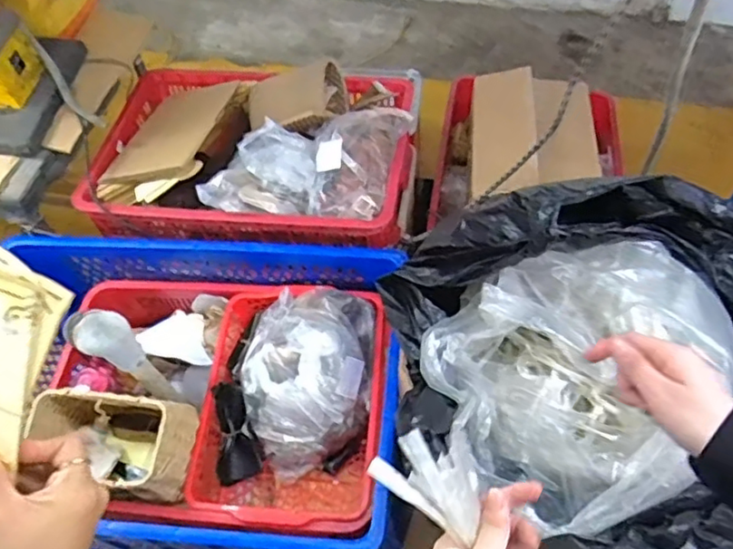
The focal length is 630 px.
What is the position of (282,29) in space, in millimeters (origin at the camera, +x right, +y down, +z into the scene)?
(-337, -985, 2523)

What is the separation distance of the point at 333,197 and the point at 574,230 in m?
0.48

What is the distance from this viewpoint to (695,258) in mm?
793

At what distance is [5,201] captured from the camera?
109.3 centimetres

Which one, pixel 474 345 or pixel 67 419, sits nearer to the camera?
pixel 474 345

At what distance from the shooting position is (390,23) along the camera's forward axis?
256.4 cm

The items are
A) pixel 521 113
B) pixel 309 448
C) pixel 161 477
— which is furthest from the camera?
pixel 521 113

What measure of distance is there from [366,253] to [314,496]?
1.406 feet

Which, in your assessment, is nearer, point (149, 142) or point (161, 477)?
point (161, 477)

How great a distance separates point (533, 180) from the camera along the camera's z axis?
3.823ft

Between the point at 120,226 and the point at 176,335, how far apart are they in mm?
240

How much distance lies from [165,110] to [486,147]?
2.189ft

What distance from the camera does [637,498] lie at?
26.15 inches

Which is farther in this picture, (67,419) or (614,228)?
(67,419)

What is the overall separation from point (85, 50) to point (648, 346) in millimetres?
1180

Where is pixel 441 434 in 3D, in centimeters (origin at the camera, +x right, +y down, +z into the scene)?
(8.6, 18.5, 72.5)

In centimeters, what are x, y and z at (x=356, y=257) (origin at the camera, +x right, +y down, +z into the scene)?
(-1.7, -2.9, 109.9)

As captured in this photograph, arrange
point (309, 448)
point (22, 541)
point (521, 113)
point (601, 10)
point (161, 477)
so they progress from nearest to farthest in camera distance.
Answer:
point (22, 541), point (161, 477), point (309, 448), point (521, 113), point (601, 10)

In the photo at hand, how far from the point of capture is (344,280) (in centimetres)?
117.0

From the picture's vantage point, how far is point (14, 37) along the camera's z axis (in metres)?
1.10

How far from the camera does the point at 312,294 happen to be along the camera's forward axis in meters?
1.11

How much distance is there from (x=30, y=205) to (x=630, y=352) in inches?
41.46

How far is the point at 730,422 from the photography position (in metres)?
0.45
